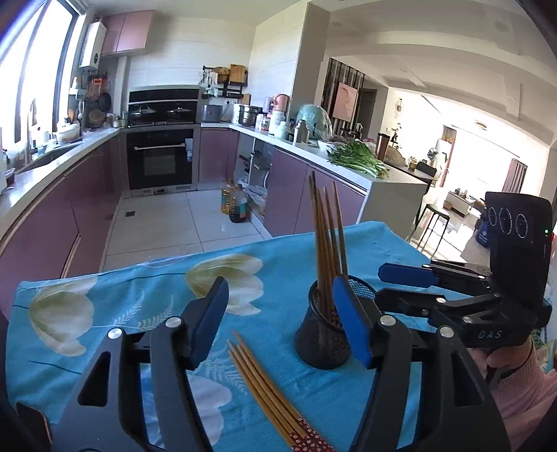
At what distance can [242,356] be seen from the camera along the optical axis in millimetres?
224

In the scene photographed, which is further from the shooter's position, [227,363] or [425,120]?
[425,120]

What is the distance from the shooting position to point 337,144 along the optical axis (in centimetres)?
103.0

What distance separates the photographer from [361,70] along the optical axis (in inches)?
120.61

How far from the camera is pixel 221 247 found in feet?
5.163

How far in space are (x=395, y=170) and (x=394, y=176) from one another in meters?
0.284

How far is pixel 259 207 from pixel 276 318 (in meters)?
1.528

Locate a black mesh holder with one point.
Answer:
(322, 334)

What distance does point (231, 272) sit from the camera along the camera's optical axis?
0.340m

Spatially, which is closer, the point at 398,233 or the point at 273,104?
the point at 398,233

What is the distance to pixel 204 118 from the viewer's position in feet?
6.802

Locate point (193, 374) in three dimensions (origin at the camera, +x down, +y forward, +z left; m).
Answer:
(0.172, 0.187, 0.101)

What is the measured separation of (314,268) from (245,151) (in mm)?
1750

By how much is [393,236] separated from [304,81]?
66.33 inches

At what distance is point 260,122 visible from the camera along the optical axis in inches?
73.65

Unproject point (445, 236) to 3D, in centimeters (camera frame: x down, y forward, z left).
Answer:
(20.4, 280.4, -273.7)

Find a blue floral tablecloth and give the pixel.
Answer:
(104,313)

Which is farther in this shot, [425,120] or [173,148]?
[425,120]

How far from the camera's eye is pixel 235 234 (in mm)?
1757
